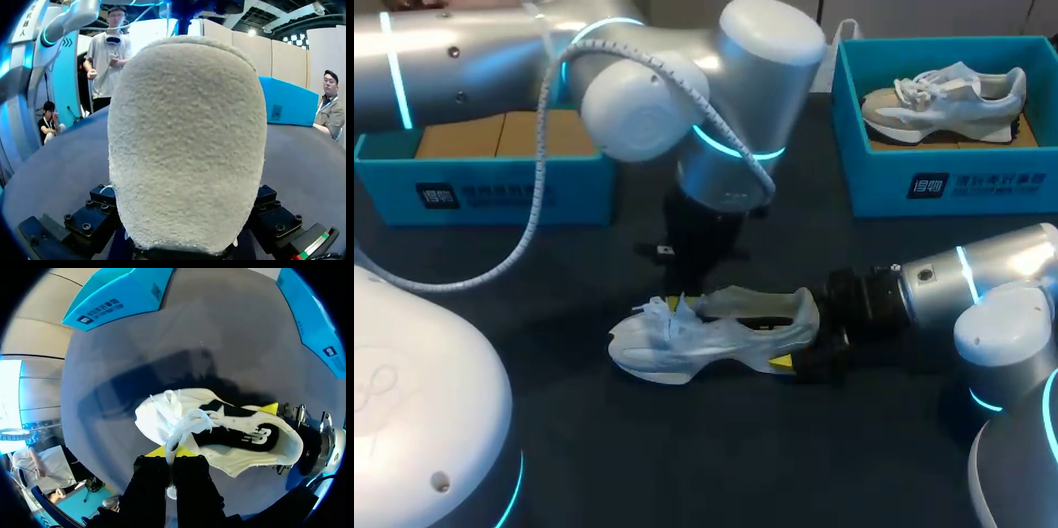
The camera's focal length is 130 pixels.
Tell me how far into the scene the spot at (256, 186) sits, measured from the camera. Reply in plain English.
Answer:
The depth is 4.6 cm.
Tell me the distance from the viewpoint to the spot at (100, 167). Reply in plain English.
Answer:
It's about 16.3 cm away.
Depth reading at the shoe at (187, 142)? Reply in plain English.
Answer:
The shoe at (187, 142) sits about 4.4 cm away.
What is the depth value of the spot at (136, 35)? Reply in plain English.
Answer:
It's roughly 146.0 cm from the lens.
